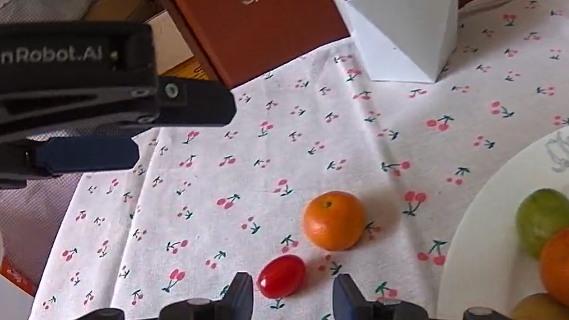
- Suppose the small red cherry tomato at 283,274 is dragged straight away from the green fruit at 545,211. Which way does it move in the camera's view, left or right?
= left
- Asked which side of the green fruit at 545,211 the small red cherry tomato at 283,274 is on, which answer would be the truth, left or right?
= left
